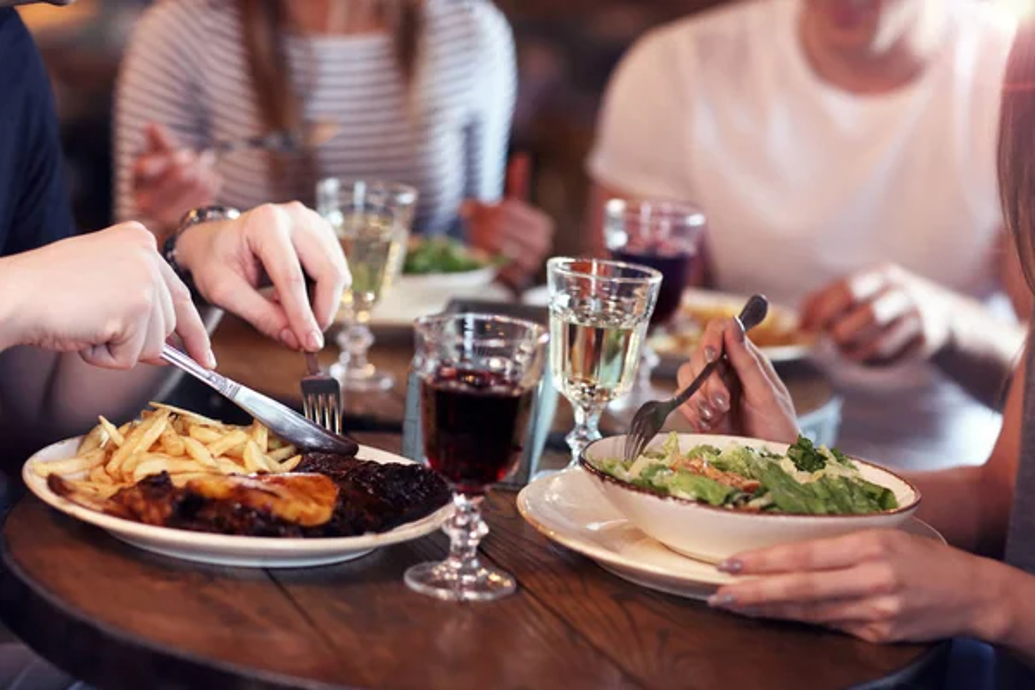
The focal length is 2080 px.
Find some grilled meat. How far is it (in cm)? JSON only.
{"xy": [278, 499], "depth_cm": 128.4}
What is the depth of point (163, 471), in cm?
132.0
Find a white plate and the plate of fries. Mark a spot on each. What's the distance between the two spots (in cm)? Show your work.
White plate: pixel (230, 544), depth ≈ 125.8 cm
Plate of fries: pixel (185, 464), depth ≈ 134.7 cm
Gap across the image ≈ 6.0 cm
Depth gap = 134.7 - 125.8 = 8.9 cm
Distance = √(gap across the image² + depth gap²) = √(6.0² + 8.9²) = 10.7 cm
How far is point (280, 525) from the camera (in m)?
1.279
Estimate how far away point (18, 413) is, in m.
1.753
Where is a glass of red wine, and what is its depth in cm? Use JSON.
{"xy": [475, 432], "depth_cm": 126.7}
